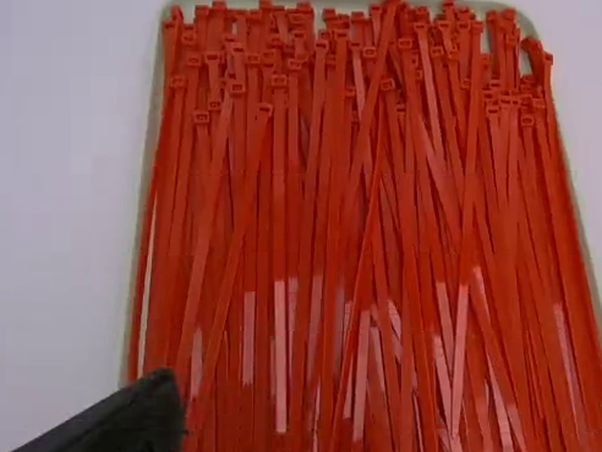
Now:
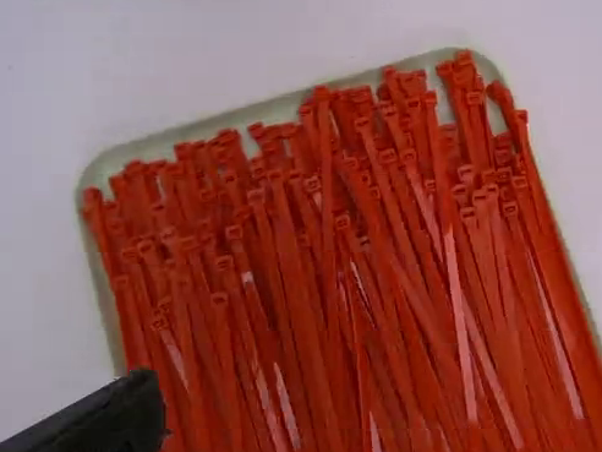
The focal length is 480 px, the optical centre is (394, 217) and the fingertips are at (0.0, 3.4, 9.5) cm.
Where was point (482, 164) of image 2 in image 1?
[510, 85]
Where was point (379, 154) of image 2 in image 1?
[430, 48]
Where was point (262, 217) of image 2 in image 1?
[320, 63]
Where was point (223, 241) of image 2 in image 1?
[282, 69]
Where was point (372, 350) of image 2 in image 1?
[385, 194]
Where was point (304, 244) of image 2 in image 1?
[350, 94]
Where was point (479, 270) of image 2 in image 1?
[492, 155]
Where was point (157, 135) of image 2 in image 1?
out of view
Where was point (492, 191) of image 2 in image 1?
[514, 103]
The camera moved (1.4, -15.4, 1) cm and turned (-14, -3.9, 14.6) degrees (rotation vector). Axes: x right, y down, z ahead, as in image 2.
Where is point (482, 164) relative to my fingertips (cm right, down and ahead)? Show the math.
Same point in image 1: (510, 85)
Lens distortion: small
With the camera's turn undone = (510, 85) rotated by (14, 3.9, -14.6) degrees = (502, -90)
Disparity in y = -90 − 164 = -254 px
Pixels from centre = -90 − 217 = -307 px
Depth = (focal length × move down − pixels from centre × move ahead) / disparity = (480 × (-15.4) − (-307) × 1) / (-254) = (-7392 − (-307)) / (-254) = -7085 / (-254) = 27.9 cm
Right of the camera = (x − centre x) × depth / focal length = (482 − 394) × 27.9 / 480 = 5.1 cm
Down from the camera = (y − centre y) × depth / focal length = (164 − 217) × 27.9 / 480 = -3.1 cm
Offset = (right, down, depth) − fingertips = (5.1, -3.1, 27.9) − (0.0, 3.4, 9.5) = (5.1, -6.5, 18.4) cm
If I closed now, would that point be between the fingertips? no
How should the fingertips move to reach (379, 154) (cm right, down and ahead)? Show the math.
Same point in image 1: (430, 48)
Lens distortion: small
With the camera's turn undone = (430, 48) rotated by (14, 3.9, -14.6) degrees = (404, -108)
Disparity in y = -108 − 154 = -262 px
Pixels from centre = -108 − 217 = -325 px
Depth = (focal length × move down − pixels from centre × move ahead) / disparity = (480 × (-15.4) − (-325) × 1) / (-262) = (-7392 − (-325)) / (-262) = -7067 / (-262) = 27.0 cm
Right of the camera = (x − centre x) × depth / focal length = (379 − 394) × 27.0 / 480 = -0.8 cm
Down from the camera = (y − centre y) × depth / focal length = (154 − 217) × 27.0 / 480 = -3.5 cm
Offset = (right, down, depth) − fingertips = (-0.8, -3.5, 27.0) − (0.0, 3.4, 9.5) = (-0.8, -6.9, 17.5) cm
If I closed now, would that point be between the fingertips? no
